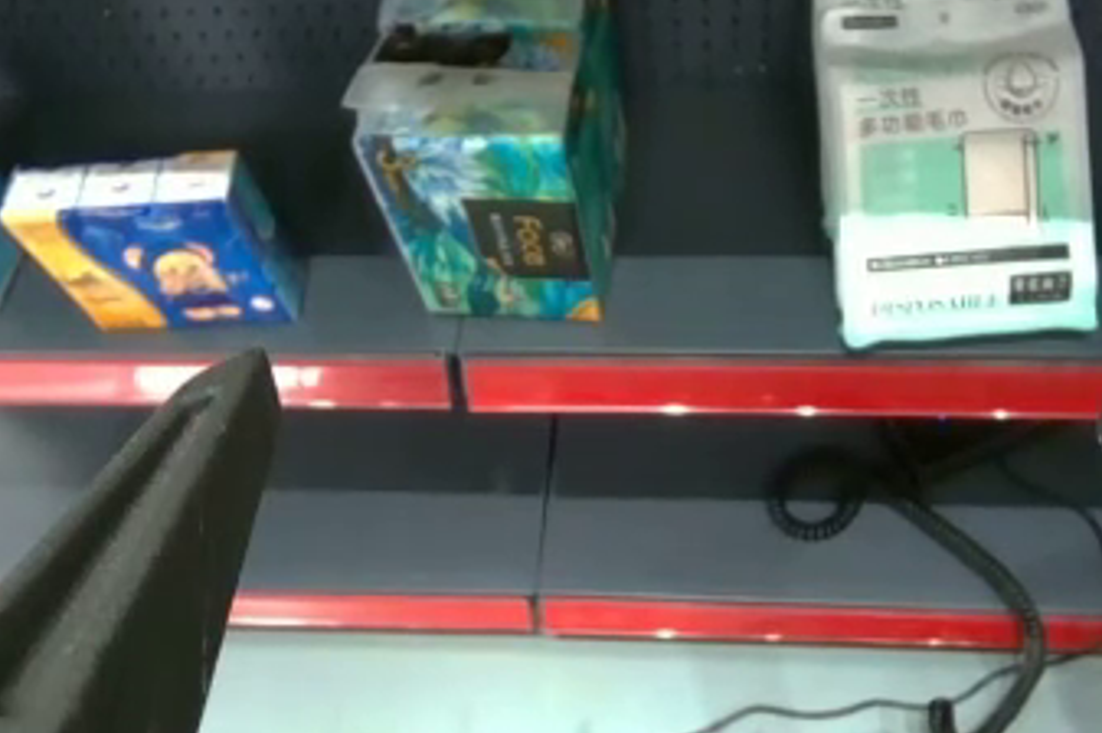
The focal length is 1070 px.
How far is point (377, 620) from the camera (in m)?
1.08
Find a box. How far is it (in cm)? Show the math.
Pixel: (148, 230)
Edges: (32, 248), (277, 235)
Span in pixels = sqrt((277 - 32)^2 + (248 - 235)^2) = 245 px
Real span ≈ 16.0 cm
Depth = focal length * real span / span in pixels = 1070 * 16.0 / 245 = 69.9 cm
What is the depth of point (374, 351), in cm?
77.0
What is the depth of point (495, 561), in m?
1.07
